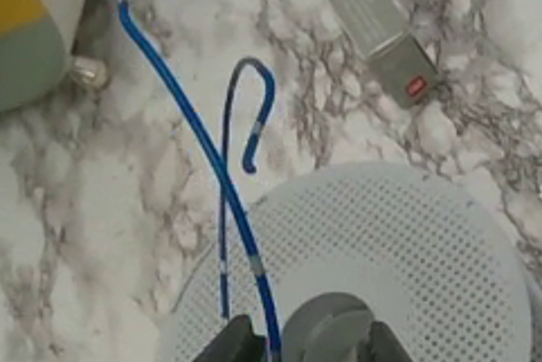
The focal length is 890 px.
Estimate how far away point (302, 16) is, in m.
0.630
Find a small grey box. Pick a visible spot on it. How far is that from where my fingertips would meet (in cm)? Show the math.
Where the fingertips would meet: pixel (309, 342), depth ~ 14.9 cm
Small grey box: pixel (374, 23), depth ~ 51.9 cm
Forward = object depth - fingertip depth = 51.9 - 14.9 = 37.0 cm
Right of the fingertips ~ 2.4 cm
Down from the fingertips ~ -13.9 cm
Straight-line distance = sqrt(forward**2 + right**2 + down**2) = sqrt(37.0**2 + 2.4**2 + (-13.9)**2) = 39.6 cm
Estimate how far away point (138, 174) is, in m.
0.631
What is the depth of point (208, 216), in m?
0.583
